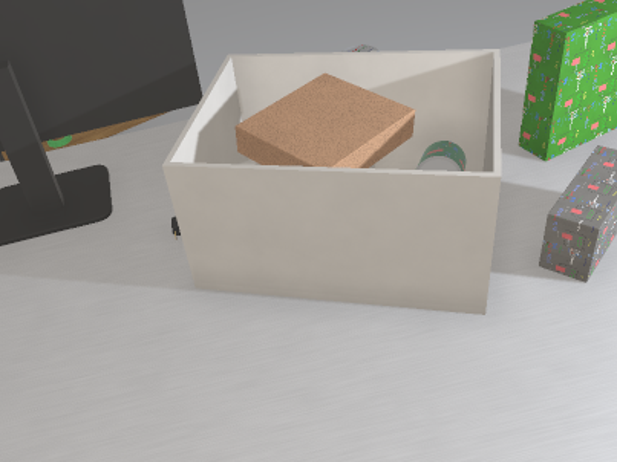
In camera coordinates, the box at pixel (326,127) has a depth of 91 cm.
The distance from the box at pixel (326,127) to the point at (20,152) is 52 cm.
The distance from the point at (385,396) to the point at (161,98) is 61 cm.
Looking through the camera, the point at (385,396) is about 83 cm away.
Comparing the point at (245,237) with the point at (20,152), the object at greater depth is the point at (20,152).
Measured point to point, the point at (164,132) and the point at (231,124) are 30 cm apart.
